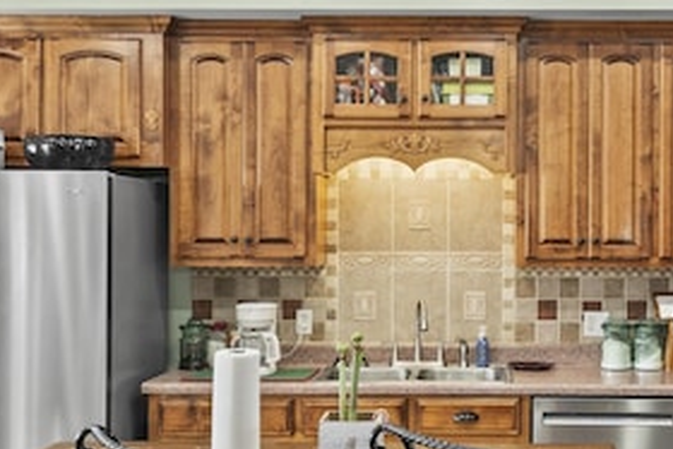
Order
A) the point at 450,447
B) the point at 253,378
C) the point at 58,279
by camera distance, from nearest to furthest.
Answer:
the point at 450,447 → the point at 253,378 → the point at 58,279

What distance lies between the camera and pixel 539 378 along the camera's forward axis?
4.75 meters

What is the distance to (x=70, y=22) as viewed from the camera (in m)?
4.96

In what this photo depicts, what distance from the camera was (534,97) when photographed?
4.84 m

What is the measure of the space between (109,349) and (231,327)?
87 cm

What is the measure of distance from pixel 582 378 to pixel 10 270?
2.32 metres

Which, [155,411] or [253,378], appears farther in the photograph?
[155,411]

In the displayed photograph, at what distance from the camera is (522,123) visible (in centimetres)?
484

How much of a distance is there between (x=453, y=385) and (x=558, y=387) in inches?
16.8

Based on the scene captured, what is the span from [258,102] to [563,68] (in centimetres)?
132

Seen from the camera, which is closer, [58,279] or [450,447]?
[450,447]

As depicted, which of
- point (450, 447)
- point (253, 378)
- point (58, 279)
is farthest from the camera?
point (58, 279)

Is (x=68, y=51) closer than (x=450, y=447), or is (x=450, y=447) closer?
(x=450, y=447)

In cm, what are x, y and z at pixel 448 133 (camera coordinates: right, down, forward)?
(48, -39, 487)

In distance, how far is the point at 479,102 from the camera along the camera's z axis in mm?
4853

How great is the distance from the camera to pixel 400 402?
15.0ft

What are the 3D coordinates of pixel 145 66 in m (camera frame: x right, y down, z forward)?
(-0.79, -0.67, 4.95)

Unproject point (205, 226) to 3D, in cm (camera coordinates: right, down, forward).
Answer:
(-55, 1, 502)

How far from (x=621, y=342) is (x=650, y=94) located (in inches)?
42.6

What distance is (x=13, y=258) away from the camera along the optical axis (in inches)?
178

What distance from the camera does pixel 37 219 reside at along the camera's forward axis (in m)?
4.52

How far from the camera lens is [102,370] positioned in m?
4.55

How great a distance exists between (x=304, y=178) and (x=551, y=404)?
1424mm
